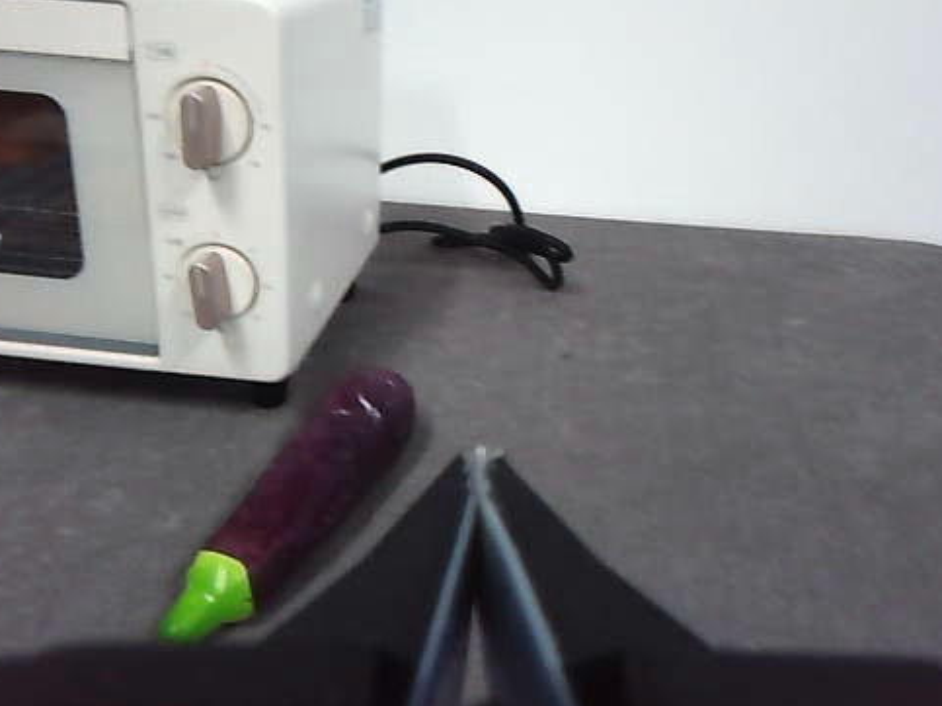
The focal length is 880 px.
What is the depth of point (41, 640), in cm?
30.8
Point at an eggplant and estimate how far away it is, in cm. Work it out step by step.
Position in the image: (305, 494)
Edges: (255, 483), (323, 543)
Size in the image = sqrt((323 - 255)^2 + (543 - 483)^2) = 91 px
Real size: about 3.5 cm
Distance = focal length * real size / size in the image = 880 * 3.5 / 91 = 33.8 cm
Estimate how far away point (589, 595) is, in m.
0.089
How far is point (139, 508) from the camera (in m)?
0.378
